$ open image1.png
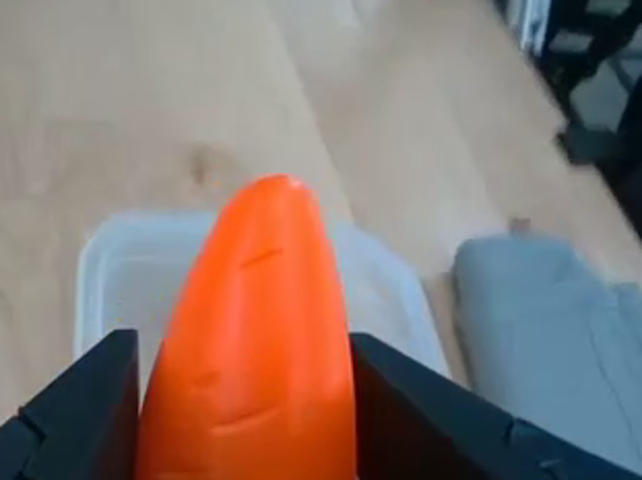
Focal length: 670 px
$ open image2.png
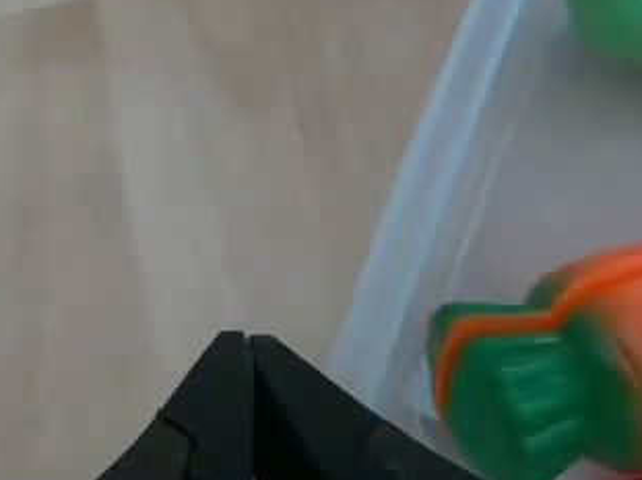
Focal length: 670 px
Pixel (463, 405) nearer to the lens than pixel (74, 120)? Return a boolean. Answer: true
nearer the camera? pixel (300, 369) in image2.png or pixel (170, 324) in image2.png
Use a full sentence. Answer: From the camera's viewpoint, the closer of pixel (300, 369) in image2.png and pixel (170, 324) in image2.png is pixel (300, 369) in image2.png.
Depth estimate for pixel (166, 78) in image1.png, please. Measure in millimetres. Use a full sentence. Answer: Looking through the camera, pixel (166, 78) in image1.png is about 321 millimetres away.
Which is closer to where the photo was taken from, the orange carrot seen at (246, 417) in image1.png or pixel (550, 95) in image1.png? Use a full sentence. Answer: Out of the orange carrot seen at (246, 417) in image1.png and pixel (550, 95) in image1.png, closest to the camera is the orange carrot seen at (246, 417) in image1.png.
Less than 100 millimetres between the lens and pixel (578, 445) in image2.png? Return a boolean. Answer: false
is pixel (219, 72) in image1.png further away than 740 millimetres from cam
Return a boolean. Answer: false
